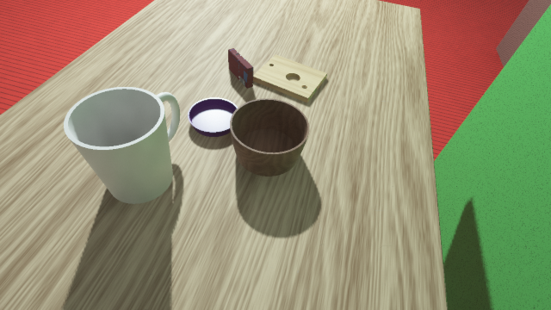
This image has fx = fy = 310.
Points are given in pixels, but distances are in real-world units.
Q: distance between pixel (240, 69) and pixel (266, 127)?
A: Roughly 121mm.
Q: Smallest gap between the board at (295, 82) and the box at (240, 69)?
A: Roughly 8mm.
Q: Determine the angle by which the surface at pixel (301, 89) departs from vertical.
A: Roughly 87 deg.
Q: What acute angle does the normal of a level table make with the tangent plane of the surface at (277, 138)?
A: Roughly 90 deg.
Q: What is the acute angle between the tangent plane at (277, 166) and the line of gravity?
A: Roughly 9 deg.
